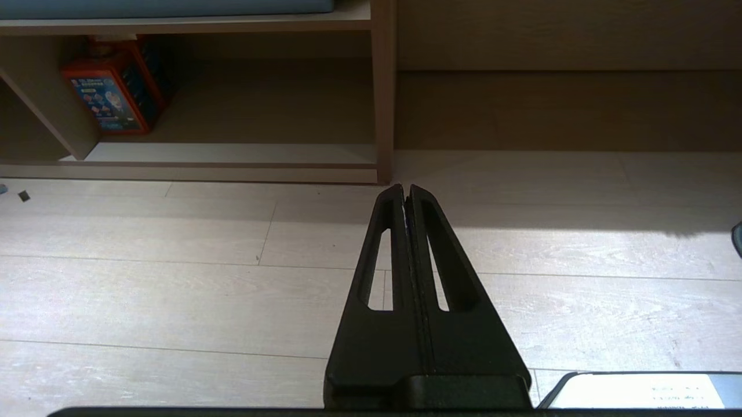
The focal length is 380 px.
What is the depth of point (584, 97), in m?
1.169
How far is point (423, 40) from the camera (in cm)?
120.0
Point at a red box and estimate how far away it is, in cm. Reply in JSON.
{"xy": [109, 86], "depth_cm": 92.2}
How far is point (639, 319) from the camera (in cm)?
74.1
